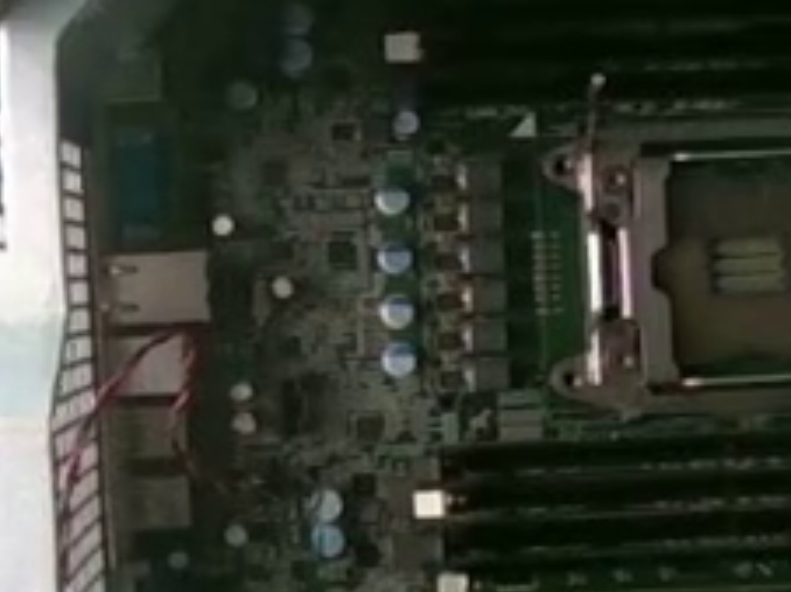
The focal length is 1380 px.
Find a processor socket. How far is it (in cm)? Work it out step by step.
Pixel: (747, 239)
Opposite edges: (734, 119), (749, 413)
Span in pixels = √((749 - 734)² + (413 - 119)²) = 294 px
Actual span ≈ 7.7 cm
Distance from the camera = focal length × actual span / span in pixels = 1380 × 7.7 / 294 = 36.1 cm
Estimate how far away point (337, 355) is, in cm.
35.9
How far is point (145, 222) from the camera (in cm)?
34.3
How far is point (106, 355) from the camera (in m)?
0.329
